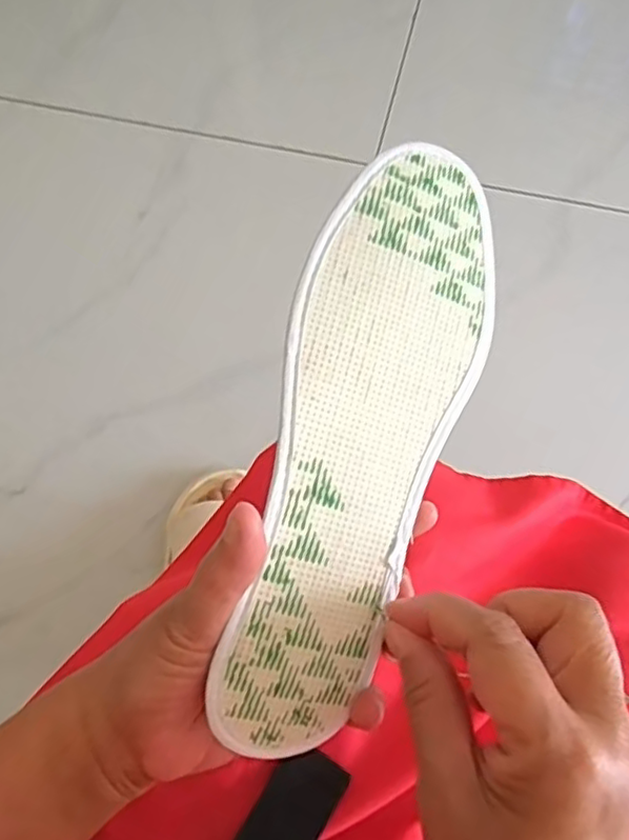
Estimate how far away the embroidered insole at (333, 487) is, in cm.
24.7
